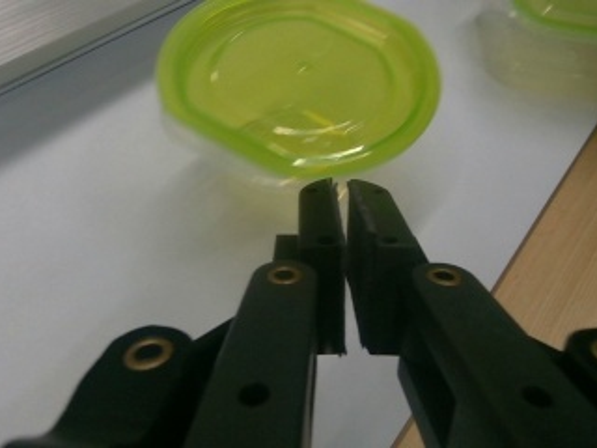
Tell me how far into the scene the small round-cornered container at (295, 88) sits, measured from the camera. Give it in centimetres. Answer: 16.0
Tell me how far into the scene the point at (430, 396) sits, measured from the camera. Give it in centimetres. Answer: 7.0
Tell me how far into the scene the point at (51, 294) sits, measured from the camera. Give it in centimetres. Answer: 16.5
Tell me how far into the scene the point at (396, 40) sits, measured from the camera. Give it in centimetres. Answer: 16.6
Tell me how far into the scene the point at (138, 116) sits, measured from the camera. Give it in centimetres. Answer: 21.6
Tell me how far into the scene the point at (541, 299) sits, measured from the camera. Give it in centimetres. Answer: 19.9
